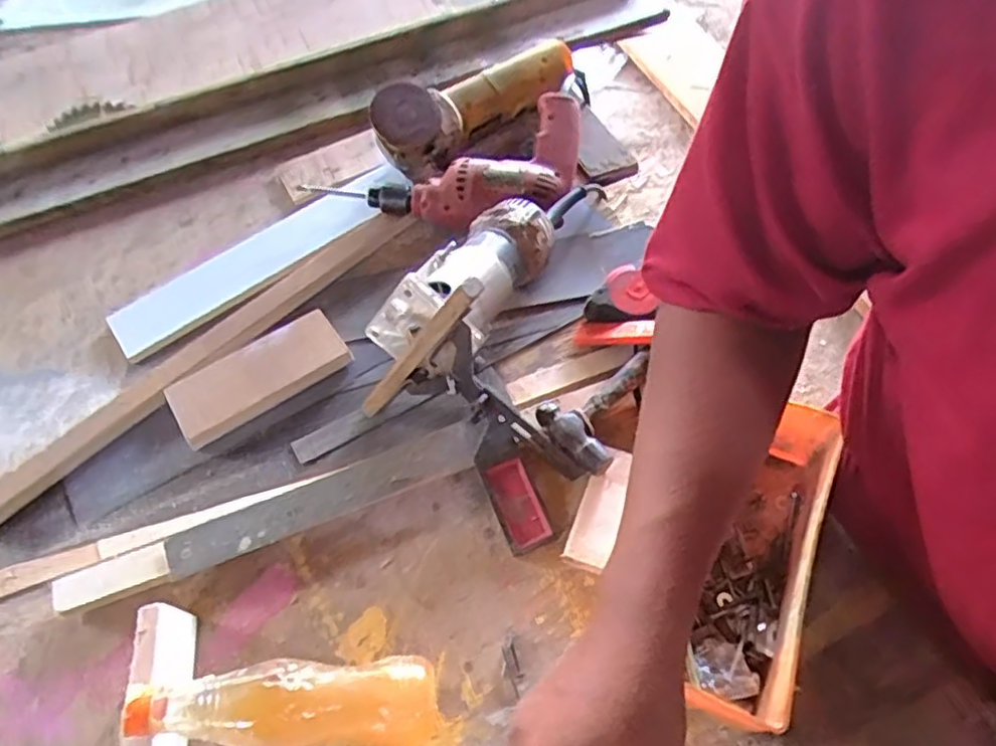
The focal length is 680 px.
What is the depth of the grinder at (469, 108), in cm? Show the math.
Edges: (370, 122), (573, 68)
Physical size across the view ≈ 24.6 cm
Apparent size = sqrt((573 - 370)^2 + (122 - 68)^2) = 210 px
Depth = focal length * physical size / apparent size = 680 * 24.6 / 210 = 79.7 cm
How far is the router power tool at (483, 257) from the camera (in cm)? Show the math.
Edges: (524, 199), (394, 359)
Physical size across the view ≈ 18.9 cm
Apparent size = sqrt((524 - 394)^2 + (359 - 199)^2) = 206 px
Depth = focal length * physical size / apparent size = 680 * 18.9 / 206 = 62.4 cm
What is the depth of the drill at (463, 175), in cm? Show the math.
Edges: (369, 206), (580, 108)
Physical size across the view ≈ 25.8 cm
Apparent size = sqrt((580 - 369)^2 + (206 - 108)^2) = 233 px
Depth = focal length * physical size / apparent size = 680 * 25.8 / 233 = 75.3 cm
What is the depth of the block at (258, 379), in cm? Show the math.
Edges: (177, 425), (339, 334)
Physical size across the view ≈ 17.9 cm
Apparent size = sqrt((339 - 177)^2 + (425 - 334)^2) = 186 px
Depth = focal length * physical size / apparent size = 680 * 17.9 / 186 = 65.4 cm
